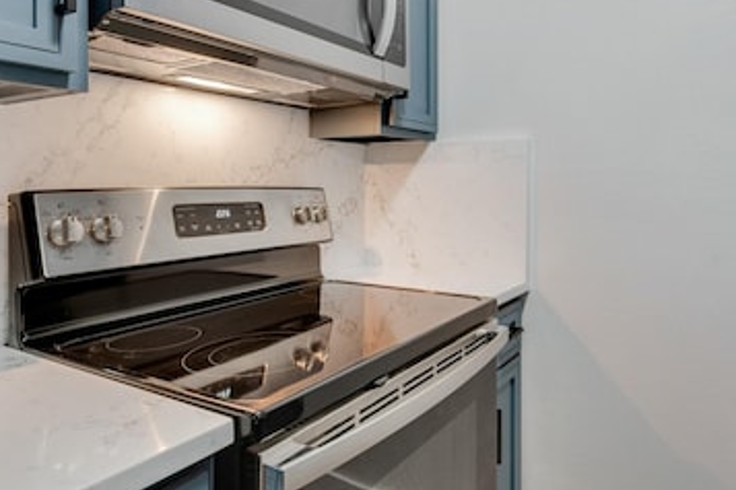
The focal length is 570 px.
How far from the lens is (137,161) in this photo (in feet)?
4.24

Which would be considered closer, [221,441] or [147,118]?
[221,441]

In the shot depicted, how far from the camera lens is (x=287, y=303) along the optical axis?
1431 millimetres

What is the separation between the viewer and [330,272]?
1767 mm

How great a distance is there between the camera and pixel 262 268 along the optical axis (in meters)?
1.48

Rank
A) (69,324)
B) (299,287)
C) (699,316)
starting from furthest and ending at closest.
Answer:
(299,287), (699,316), (69,324)

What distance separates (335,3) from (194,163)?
507 mm

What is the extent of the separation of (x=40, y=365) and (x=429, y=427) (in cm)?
65

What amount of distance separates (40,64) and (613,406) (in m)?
1.45

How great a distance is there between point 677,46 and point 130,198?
1300mm

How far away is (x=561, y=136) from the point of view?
1.49m

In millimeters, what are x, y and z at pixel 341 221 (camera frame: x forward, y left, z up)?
(1805, 72, 83)

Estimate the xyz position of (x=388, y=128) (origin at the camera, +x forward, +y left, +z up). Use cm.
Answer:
(155, -6, 33)

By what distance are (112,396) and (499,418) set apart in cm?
104

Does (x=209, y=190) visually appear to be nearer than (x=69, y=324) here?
No

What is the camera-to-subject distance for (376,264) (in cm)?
189

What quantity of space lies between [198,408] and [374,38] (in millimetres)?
889

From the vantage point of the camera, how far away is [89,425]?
75 cm

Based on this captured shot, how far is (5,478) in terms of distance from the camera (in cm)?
63

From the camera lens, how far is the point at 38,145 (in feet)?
3.72

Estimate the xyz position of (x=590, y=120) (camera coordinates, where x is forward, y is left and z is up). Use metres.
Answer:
(1.44, -0.61, 0.34)

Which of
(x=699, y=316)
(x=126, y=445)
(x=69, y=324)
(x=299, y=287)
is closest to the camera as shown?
(x=126, y=445)
